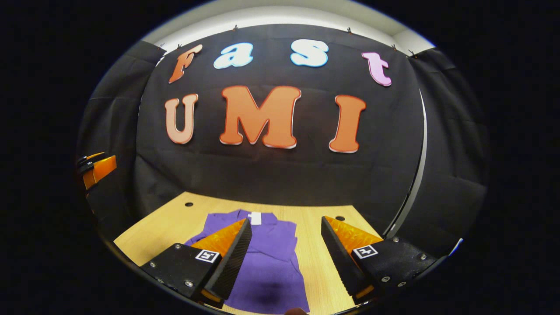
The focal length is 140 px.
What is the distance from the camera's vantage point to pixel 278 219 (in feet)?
2.023

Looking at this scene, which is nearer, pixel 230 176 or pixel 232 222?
pixel 232 222

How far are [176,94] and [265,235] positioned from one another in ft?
3.024

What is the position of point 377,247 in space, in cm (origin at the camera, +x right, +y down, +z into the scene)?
(6.5, 6.6, 6.0)

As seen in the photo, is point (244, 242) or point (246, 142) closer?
point (244, 242)

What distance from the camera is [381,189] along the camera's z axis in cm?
68.4

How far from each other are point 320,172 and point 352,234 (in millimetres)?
588

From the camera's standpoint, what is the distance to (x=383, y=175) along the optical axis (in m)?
0.656

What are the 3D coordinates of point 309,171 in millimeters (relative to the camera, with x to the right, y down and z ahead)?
(138, 52, 665)

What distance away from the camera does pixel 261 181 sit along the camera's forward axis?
69.6 centimetres

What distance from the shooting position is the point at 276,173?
674 mm

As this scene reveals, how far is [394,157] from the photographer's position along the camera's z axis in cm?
61.3

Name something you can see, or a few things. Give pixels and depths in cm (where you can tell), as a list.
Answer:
- desk [157,232]
- white tag [256,218]: 60.0 cm

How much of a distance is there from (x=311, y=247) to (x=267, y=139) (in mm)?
536

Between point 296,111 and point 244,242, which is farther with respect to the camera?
point 296,111

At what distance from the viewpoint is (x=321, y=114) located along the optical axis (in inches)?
22.12

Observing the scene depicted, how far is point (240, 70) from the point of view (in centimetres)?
50.5

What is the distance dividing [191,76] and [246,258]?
3.189 feet
